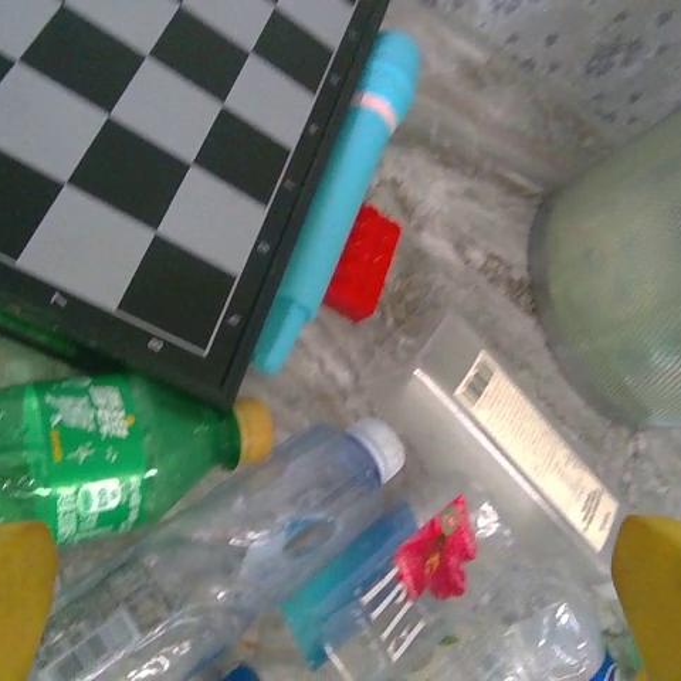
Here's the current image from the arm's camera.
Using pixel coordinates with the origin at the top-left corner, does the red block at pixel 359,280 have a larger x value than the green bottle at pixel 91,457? yes
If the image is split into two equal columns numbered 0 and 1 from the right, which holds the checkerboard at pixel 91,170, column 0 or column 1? column 1
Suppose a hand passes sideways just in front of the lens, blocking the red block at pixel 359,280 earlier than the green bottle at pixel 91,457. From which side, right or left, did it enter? right
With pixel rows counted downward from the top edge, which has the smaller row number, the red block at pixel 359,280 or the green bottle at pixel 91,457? the red block
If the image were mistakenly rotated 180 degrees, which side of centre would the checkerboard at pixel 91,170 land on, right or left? right
